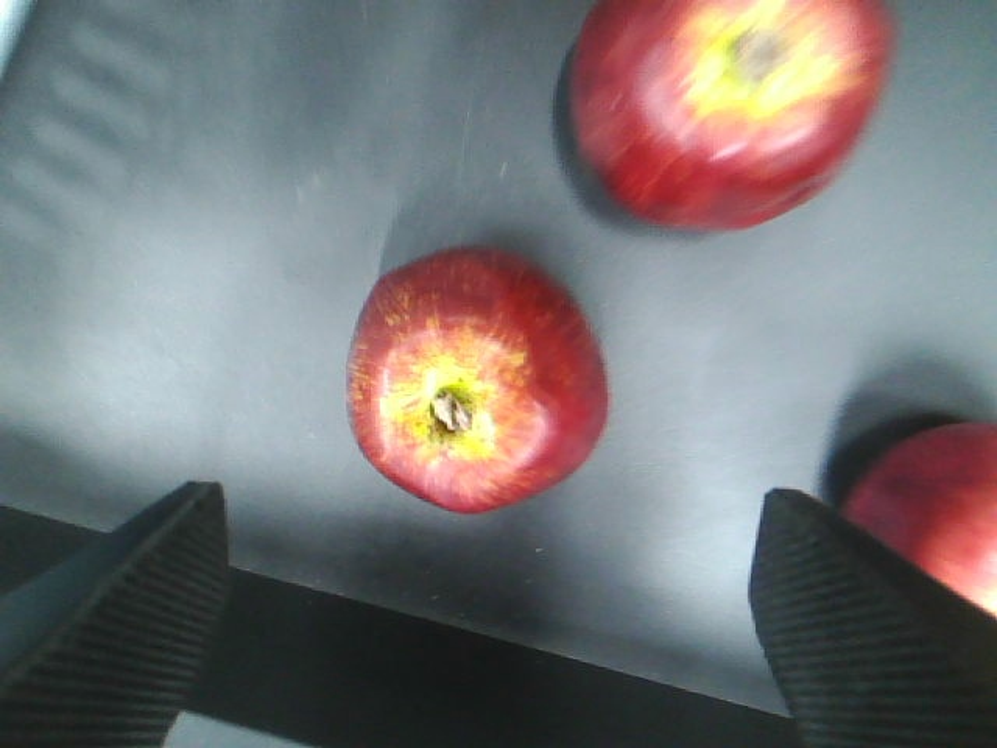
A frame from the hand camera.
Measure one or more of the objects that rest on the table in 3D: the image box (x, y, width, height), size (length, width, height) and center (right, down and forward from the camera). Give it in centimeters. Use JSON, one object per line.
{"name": "red apple", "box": [349, 248, 259, 265], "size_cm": [6.2, 6.1, 7.7], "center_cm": [-0.3, -0.4, 21.6]}

